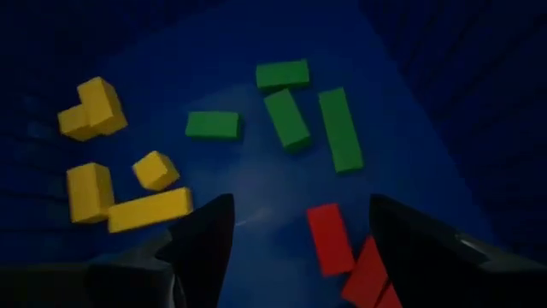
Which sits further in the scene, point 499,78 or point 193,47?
point 193,47

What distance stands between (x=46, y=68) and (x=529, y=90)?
1.529 feet

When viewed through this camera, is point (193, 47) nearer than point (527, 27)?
No

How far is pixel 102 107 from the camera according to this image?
0.323m

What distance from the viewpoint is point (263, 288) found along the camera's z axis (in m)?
0.279

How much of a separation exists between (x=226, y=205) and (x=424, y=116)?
0.901 ft

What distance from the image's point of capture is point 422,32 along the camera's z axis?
0.252 meters

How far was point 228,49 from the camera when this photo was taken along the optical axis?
0.357m

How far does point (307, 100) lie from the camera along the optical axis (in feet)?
1.073

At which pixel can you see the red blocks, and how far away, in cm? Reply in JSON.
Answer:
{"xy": [329, 238], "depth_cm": 25.9}

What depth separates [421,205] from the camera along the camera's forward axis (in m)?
0.279

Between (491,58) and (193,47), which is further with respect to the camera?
(193,47)

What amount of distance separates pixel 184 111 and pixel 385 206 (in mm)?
302

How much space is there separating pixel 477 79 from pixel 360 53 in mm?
144

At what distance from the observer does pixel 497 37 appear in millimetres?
183

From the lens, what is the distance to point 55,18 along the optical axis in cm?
30.5

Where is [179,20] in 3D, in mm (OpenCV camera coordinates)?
(-127, -179, 366)

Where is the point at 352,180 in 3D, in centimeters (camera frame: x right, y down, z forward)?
(8.2, 2.8, 29.6)
